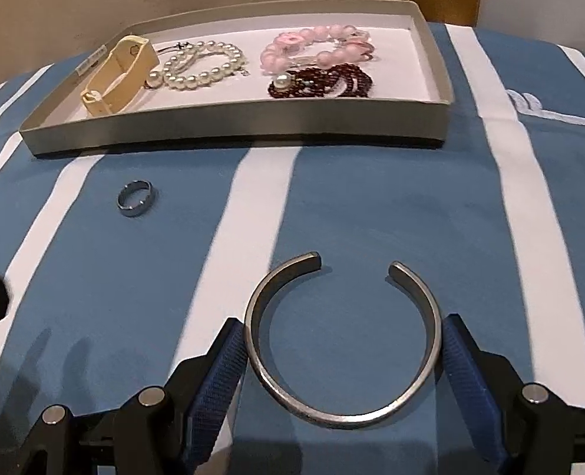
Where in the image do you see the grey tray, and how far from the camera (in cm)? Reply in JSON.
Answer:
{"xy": [238, 131], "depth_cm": 19.0}

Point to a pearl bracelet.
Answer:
[203, 69]

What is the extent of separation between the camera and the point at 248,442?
4.17 inches

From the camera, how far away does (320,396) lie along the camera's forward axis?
0.11m

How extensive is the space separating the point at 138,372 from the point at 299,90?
0.18 m

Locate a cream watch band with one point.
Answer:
(118, 83)

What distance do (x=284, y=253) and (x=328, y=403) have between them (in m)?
0.06

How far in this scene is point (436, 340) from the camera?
11.2 centimetres

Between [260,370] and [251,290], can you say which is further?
[251,290]

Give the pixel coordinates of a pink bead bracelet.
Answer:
(315, 42)

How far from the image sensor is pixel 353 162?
176 mm

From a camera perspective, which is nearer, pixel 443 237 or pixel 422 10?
pixel 443 237

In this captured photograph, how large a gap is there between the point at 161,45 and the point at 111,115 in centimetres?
18.8

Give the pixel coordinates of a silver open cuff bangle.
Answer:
(344,421)

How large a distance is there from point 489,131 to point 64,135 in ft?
0.90

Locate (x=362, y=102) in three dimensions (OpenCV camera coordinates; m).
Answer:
(0.032, -0.065, 0.164)

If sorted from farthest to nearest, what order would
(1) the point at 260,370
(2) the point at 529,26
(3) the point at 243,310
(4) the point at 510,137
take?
(2) the point at 529,26 → (4) the point at 510,137 → (3) the point at 243,310 → (1) the point at 260,370

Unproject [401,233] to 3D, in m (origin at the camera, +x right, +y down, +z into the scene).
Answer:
(0.046, -0.002, 0.148)

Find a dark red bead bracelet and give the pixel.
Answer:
[327, 83]

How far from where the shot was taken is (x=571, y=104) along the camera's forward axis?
200 millimetres

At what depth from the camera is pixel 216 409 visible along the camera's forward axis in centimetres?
8.9

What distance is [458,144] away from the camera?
17.9 centimetres

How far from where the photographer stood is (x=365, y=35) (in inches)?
9.79
